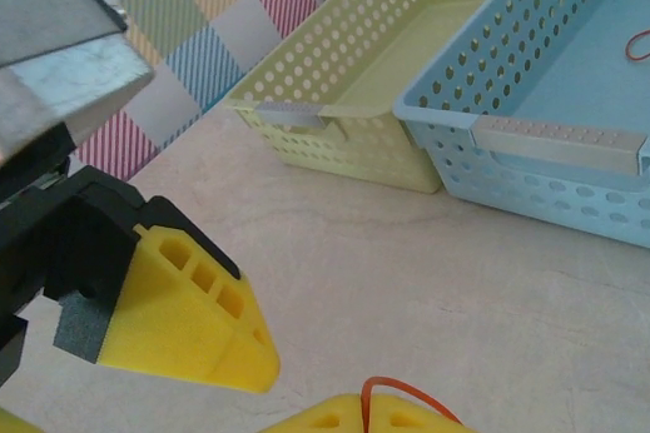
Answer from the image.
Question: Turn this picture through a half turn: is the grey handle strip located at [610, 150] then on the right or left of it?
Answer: left

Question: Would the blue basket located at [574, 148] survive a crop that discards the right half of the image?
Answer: no

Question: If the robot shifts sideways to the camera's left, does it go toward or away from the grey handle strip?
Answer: away from

